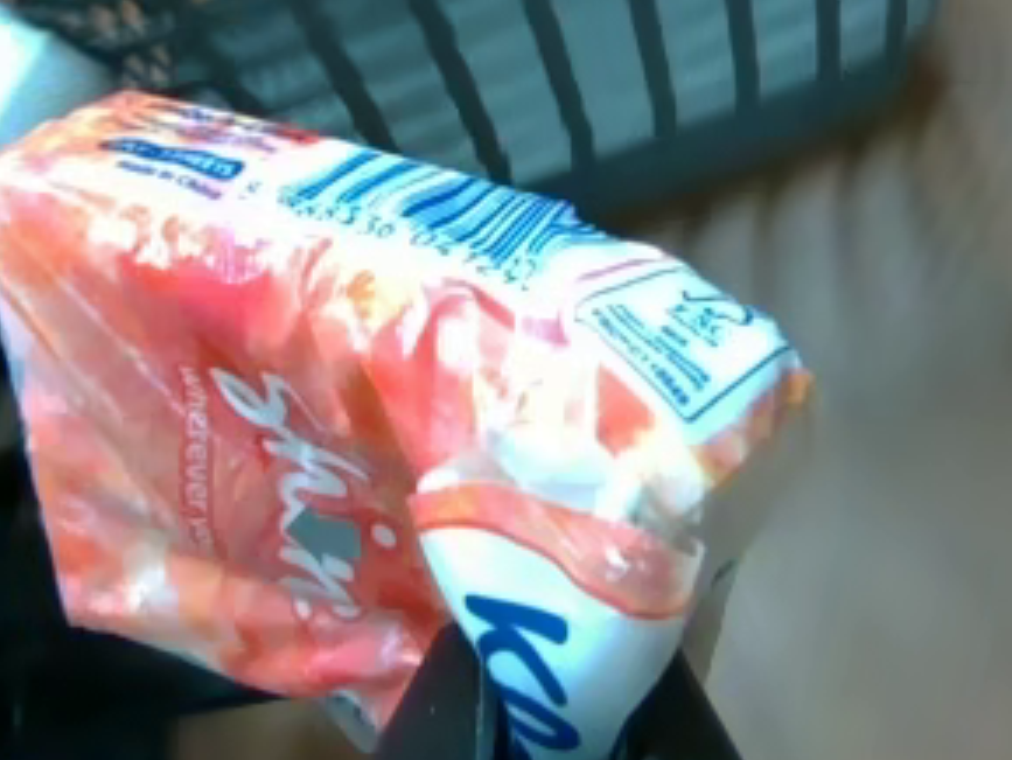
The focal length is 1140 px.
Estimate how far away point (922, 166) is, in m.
0.463
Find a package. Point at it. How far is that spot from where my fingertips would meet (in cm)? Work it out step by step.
Where the fingertips would meet: at (558, 676), depth ≈ 9.5 cm
Package: at (365, 369), depth ≈ 9.4 cm
Ahead = object depth − fingertip depth = 9.4 − 9.5 = -0.1 cm
Right of the fingertips ≈ -1.6 cm
Down from the fingertips ≈ -2.6 cm
Straight-line distance = √(ahead² + right² + down²) = √((-0.1)² + (-1.6)² + (-2.6)²) = 3.1 cm
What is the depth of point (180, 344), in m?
0.105
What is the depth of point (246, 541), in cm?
11.3
